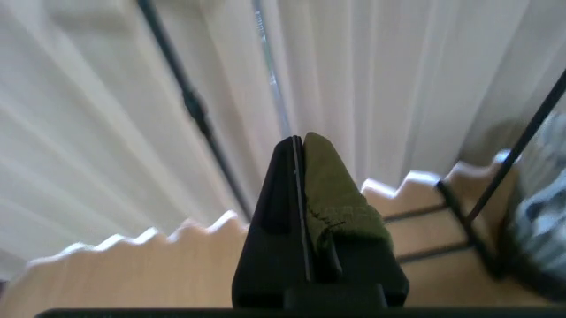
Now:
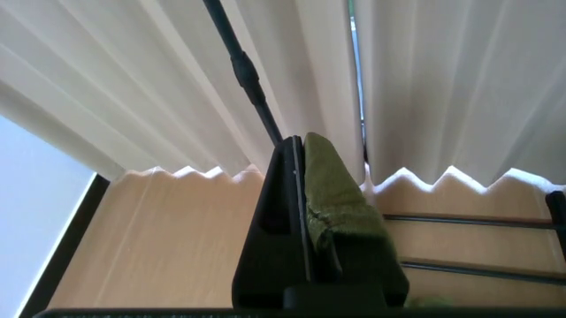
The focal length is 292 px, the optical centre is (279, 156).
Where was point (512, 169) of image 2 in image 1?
[410, 171]
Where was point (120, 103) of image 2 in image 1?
[30, 175]
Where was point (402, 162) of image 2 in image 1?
hidden
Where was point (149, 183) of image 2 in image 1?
[66, 266]
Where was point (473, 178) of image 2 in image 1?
[385, 185]
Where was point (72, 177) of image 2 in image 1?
out of view
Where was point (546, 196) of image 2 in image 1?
[436, 186]
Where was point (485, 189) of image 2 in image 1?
[395, 194]
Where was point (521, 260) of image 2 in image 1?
[435, 240]
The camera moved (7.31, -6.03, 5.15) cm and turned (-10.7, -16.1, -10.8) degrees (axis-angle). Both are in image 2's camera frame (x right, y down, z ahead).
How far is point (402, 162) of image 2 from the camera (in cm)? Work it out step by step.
Match in image 1: hidden, so can't triangulate
Estimated depth ~ 105.8 cm
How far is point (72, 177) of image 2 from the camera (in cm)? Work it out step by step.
Match in image 1: out of view, so can't triangulate
Estimated depth ~ 141.7 cm
